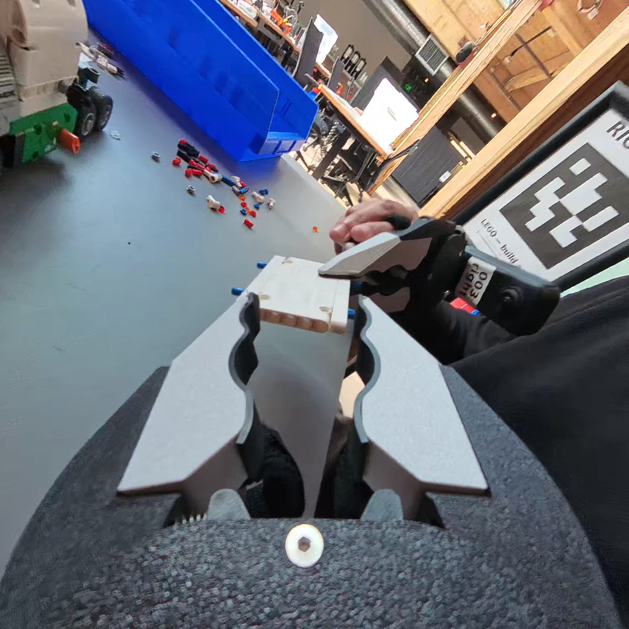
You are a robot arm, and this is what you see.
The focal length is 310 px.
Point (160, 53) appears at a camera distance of 39.2 cm.
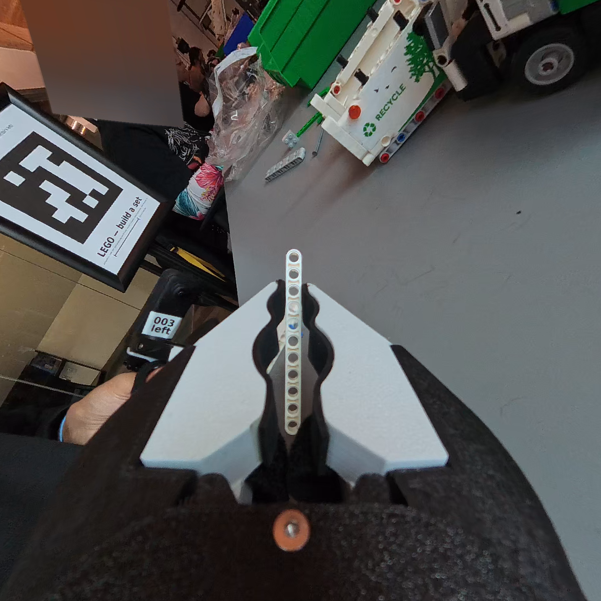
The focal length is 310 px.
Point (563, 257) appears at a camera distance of 11.8 cm.
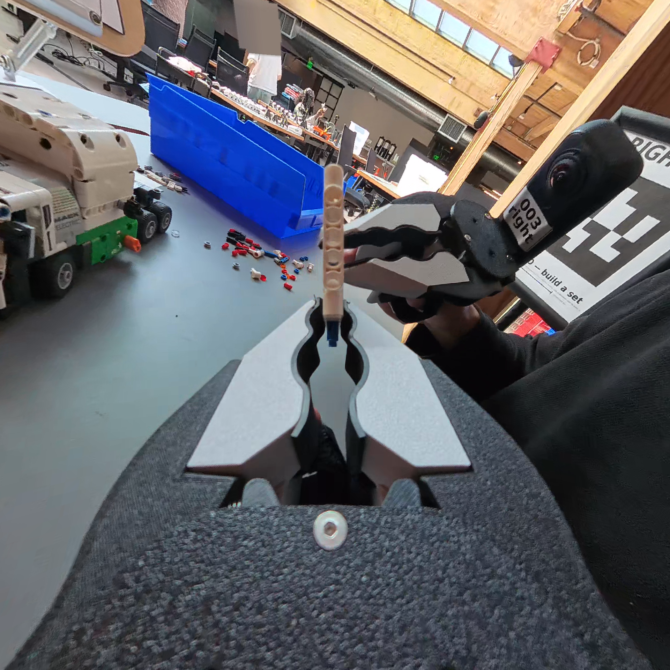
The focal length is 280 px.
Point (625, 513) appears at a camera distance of 16.8 cm.
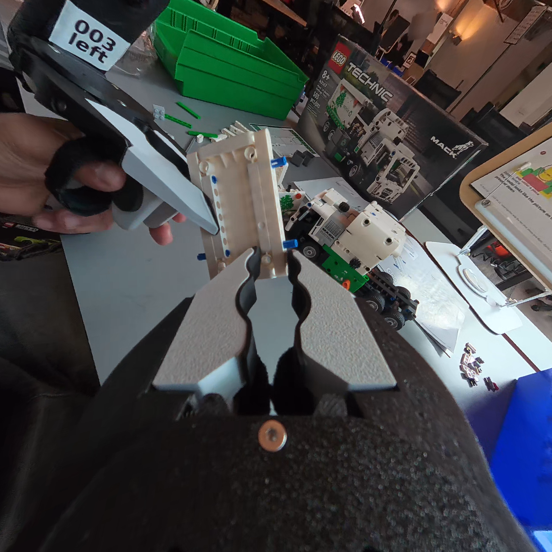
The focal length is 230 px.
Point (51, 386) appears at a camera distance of 26.9 cm.
